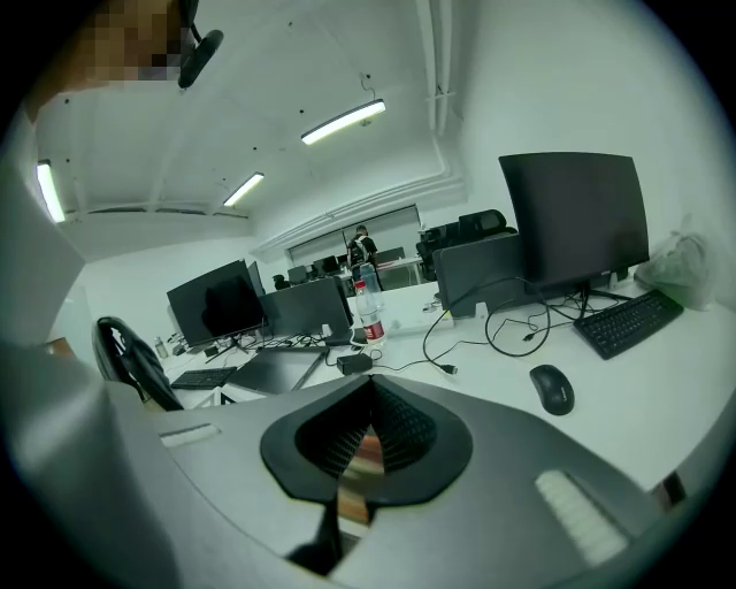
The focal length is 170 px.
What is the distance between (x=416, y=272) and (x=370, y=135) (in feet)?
9.22

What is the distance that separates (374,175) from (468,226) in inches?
111.61

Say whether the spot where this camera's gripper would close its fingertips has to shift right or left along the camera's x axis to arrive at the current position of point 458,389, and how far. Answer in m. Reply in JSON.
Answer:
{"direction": "right", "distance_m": 0.183}

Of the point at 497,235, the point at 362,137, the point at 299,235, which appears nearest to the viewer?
the point at 497,235

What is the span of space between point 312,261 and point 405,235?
2545mm

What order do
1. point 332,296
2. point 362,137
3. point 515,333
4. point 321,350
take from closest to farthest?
point 515,333 < point 321,350 < point 332,296 < point 362,137

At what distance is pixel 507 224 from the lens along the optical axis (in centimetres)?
174.1

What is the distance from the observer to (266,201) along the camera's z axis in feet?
13.19

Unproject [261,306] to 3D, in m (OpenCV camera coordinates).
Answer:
(-0.555, 0.080, 0.793)

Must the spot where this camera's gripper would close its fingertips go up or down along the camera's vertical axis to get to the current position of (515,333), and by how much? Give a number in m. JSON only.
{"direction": "down", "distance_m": 0.064}

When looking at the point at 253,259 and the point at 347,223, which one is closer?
the point at 347,223

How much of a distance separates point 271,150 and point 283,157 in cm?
31.3

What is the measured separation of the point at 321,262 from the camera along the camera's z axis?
4181 mm

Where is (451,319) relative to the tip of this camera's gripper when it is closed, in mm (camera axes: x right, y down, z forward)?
(271, 40, 428)

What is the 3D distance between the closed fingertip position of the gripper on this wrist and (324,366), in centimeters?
48.0

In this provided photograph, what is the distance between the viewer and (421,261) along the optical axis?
2806 mm

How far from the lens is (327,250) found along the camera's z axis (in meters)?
4.28

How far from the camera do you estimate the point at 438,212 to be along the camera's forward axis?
315.5cm

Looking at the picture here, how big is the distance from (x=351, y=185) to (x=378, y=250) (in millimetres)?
1534

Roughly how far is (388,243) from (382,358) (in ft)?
11.63

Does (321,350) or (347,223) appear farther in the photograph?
(347,223)

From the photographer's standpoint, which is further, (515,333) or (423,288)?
(423,288)

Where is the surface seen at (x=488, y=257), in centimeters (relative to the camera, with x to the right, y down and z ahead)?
(35.9, -10.4, 46.8)

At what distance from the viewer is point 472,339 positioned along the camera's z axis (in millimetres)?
438

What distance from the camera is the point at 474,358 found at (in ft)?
1.21

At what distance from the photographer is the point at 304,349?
61.2 cm

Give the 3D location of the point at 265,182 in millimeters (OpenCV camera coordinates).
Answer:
(-2430, -2493, 3230)
